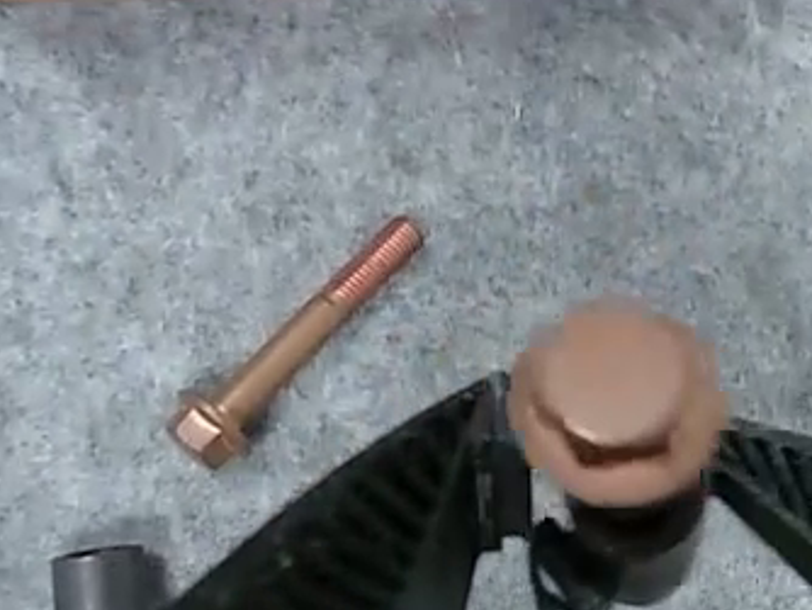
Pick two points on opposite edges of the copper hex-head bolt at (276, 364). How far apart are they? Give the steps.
Actual size ≈ 7.4 cm
Opposite edges: (191, 450), (416, 225)
Apparent size = √((416 - 191)² + (450 - 225)²) = 318 px
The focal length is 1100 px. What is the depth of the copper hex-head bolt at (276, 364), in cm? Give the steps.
Distance from the camera = focal length · actual size / apparent size = 1100 · 7.4 / 318 = 25.6 cm
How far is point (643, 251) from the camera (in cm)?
30.5
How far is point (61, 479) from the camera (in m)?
0.25
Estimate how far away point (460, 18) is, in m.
0.31
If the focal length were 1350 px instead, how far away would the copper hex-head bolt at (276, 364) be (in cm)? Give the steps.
Distance from the camera = focal length · actual size / apparent size = 1350 · 7.4 / 318 = 31.4 cm
